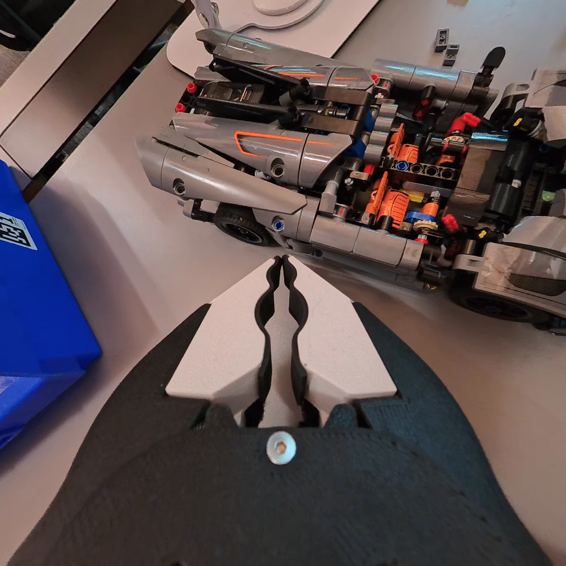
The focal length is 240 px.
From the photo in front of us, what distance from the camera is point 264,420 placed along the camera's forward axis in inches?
6.50

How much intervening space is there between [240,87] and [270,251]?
10.2cm

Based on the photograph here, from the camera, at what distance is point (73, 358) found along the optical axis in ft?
0.562

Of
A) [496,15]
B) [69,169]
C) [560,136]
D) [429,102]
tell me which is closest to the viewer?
[560,136]

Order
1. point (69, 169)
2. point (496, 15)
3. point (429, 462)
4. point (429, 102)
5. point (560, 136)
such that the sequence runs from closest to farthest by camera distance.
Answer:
1. point (429, 462)
2. point (560, 136)
3. point (429, 102)
4. point (496, 15)
5. point (69, 169)

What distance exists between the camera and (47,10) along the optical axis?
2.323ft

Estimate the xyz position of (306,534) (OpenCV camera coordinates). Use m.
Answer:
(0.004, 0.041, 0.039)

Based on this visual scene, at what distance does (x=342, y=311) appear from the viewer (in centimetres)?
9.1

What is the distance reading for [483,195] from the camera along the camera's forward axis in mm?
118

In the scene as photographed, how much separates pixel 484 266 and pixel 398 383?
0.084 meters

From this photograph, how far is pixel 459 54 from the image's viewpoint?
0.608 ft

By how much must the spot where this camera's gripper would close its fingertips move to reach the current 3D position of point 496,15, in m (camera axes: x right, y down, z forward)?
(0.166, -0.192, 0.033)

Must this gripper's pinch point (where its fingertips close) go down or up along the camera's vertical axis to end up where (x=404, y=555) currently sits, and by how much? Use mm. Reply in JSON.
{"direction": "down", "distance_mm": 58}

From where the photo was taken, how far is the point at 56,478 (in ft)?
0.617

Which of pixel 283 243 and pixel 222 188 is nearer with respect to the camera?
pixel 222 188

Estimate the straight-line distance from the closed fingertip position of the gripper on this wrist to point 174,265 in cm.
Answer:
10.6

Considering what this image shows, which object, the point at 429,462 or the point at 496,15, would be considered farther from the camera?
the point at 496,15

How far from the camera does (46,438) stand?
196 millimetres

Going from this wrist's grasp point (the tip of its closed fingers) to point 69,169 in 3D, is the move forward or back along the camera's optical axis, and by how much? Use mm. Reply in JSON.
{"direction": "forward", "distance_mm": 98}

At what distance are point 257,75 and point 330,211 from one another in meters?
0.082

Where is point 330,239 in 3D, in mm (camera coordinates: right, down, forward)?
(26, -24, 128)

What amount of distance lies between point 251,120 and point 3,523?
35.4 cm

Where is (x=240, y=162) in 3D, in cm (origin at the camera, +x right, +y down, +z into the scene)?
(-2.4, -6.9, 13.6)

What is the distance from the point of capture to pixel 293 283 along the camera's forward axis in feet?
0.351

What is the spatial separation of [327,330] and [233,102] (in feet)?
0.416

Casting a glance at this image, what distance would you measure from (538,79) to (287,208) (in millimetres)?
141

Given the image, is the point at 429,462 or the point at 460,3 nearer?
the point at 429,462
